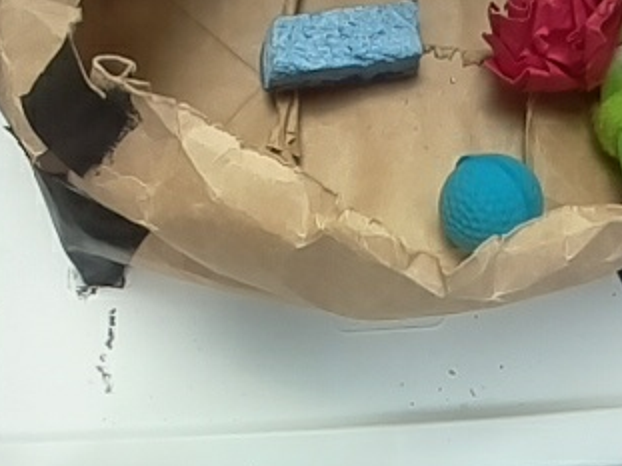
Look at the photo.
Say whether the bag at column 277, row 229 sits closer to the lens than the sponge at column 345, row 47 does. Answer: Yes.
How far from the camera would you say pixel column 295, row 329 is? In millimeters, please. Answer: 282 mm.
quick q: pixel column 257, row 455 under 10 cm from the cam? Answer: No.
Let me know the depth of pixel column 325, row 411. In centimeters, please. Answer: 27.5 cm.
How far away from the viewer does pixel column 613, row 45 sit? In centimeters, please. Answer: 25.9 cm.
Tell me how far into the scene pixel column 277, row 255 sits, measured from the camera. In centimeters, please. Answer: 17.3 cm.
